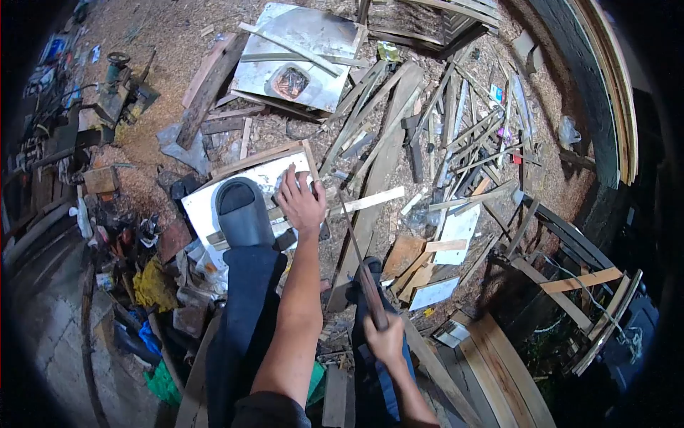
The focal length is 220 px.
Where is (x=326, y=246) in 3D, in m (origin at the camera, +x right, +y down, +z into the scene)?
(-0.043, 0.142, 0.958)

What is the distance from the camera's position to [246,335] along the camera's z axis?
249mm

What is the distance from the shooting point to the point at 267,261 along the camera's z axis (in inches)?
15.49

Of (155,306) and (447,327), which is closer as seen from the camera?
(155,306)

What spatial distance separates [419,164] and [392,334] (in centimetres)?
69.4

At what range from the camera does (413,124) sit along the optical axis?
29.32 inches

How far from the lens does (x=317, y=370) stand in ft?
3.972

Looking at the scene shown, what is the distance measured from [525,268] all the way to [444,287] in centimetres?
50.5

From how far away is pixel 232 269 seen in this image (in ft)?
1.117

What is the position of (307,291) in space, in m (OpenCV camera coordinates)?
(-0.045, 0.120, 0.327)

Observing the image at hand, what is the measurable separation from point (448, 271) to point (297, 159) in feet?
3.467

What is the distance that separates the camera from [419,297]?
1.073 metres

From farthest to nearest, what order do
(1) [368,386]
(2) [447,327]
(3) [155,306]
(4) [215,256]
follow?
1. (2) [447,327]
2. (3) [155,306]
3. (4) [215,256]
4. (1) [368,386]

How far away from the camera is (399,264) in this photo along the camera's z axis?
1.032m

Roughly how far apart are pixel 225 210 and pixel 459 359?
1802mm

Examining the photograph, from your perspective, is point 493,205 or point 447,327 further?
point 447,327

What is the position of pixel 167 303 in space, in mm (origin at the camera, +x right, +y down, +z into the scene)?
(-805, 422, 751)

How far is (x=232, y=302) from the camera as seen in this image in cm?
28.7

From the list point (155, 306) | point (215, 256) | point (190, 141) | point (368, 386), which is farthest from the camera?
point (155, 306)

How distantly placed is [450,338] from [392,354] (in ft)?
4.492

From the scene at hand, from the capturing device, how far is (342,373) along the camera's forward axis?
4.075ft

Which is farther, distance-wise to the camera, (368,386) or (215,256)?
(215,256)

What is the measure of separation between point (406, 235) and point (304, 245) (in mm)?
675
